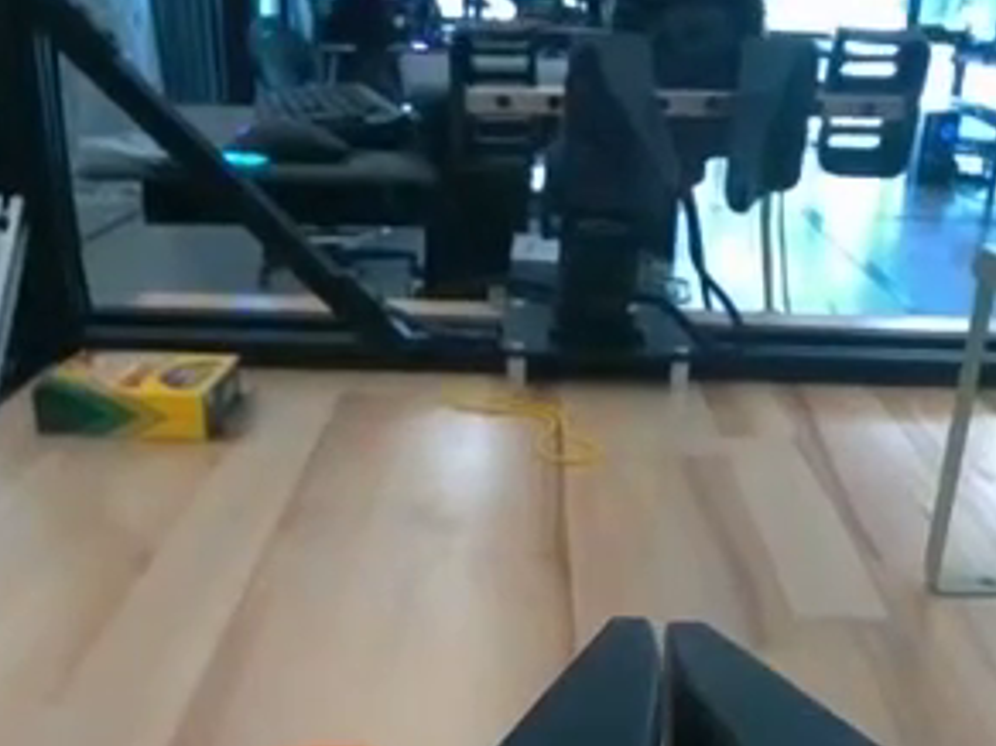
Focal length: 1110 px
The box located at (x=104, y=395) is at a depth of 0.613 m.
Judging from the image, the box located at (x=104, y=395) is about 0.113 m long.
